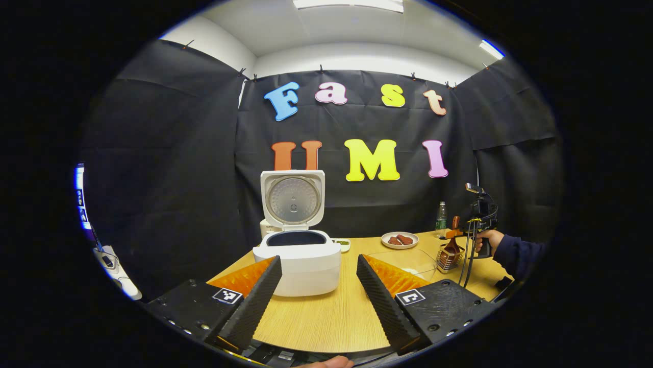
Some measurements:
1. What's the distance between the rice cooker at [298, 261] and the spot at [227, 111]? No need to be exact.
~44in
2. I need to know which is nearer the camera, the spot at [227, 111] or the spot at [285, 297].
the spot at [285, 297]
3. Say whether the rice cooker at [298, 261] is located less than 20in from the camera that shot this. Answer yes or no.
yes
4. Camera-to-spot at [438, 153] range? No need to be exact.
~37in
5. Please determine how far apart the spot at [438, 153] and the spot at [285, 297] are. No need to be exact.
~50in
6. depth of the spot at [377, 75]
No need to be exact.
~39in
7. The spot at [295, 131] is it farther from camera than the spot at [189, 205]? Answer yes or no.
yes
